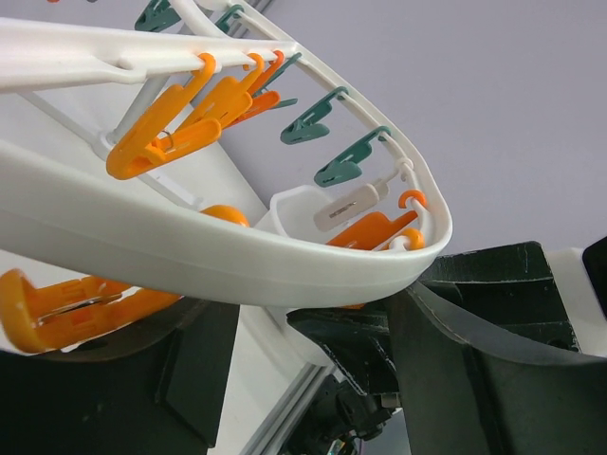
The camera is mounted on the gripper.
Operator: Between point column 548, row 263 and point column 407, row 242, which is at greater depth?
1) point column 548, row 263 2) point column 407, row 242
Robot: 1
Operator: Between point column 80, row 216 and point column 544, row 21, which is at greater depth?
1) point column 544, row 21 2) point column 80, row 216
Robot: 1
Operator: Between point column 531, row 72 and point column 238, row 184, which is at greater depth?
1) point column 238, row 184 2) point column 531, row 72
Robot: 1
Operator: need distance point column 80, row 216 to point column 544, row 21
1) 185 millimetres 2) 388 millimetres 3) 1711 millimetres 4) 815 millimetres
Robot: 4
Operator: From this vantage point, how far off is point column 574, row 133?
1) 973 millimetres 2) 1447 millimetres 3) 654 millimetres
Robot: 3
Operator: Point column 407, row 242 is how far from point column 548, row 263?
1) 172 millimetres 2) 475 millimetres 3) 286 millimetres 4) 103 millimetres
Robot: 4
